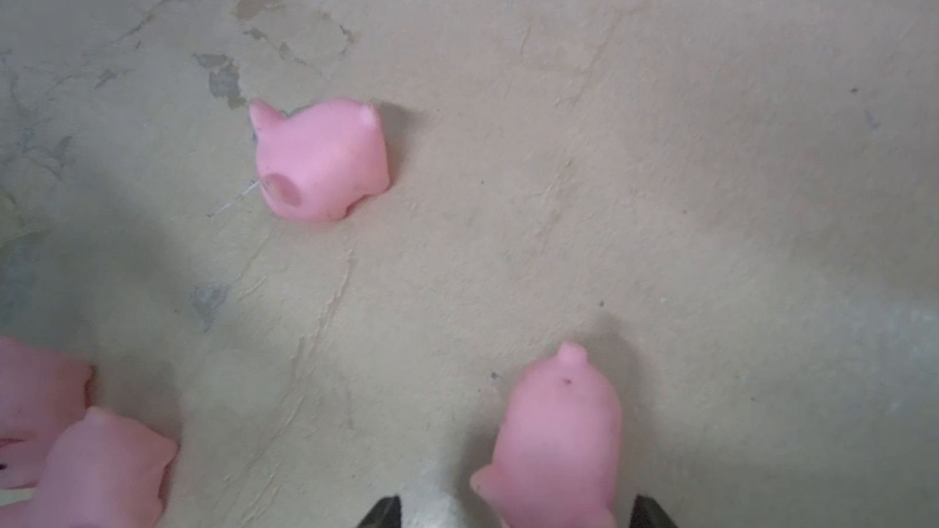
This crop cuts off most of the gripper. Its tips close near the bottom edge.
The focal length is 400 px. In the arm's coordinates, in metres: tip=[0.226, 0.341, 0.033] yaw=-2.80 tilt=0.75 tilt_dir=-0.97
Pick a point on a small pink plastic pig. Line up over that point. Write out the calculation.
Small pink plastic pig: at (548, 480)
Spot straight below the gripper: (512, 527)
Error right in the image ≈ 0.010 m
Error up in the image ≈ 0.010 m
Image right, in the arm's axes = (cos(yaw), sin(yaw)) = (cos(-2.80), sin(-2.80)) = (-0.942, -0.335)
Image up, in the arm's axes = (-sin(yaw), cos(yaw)) = (0.335, -0.942)
Move = error right × image right + error up × image up = 0.010 × (-0.942, -0.335) + 0.010 × (0.335, -0.942) = (-0.006, -0.013) m
New position = tip + move = (0.226, 0.341) + (-0.006, -0.013) = (0.220, 0.328) m
Distance to move = √((-0.006)² + (-0.013)²) = 0.014 m
Lined up before moving (within 0.02 m)? 0.014 < 0.02, so yes
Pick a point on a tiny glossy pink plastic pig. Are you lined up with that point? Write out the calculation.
Tiny glossy pink plastic pig: at (320, 151)
Spot straight below the gripper: (512, 527)
Error right in the image ≈ -0.059 m
Error up in the image ≈ 0.097 m
Image right, in the arm's axes = (cos(yaw), sin(yaw)) = (cos(-2.80), sin(-2.80)) = (-0.942, -0.335)
Image up, in the arm's axes = (-sin(yaw), cos(yaw)) = (0.335, -0.942)
Move = error right × image right + error up × image up = -0.059 × (-0.942, -0.335) + 0.097 × (0.335, -0.942) = (0.088, -0.072) m
New position = tip + move = (0.226, 0.341) + (0.088, -0.072) = (0.314, 0.269) m
Distance to move = √(0.088² + (-0.072)²) = 0.114 m
Lined up (within 0.02 m)? 0.114 ≥ 0.02, so no
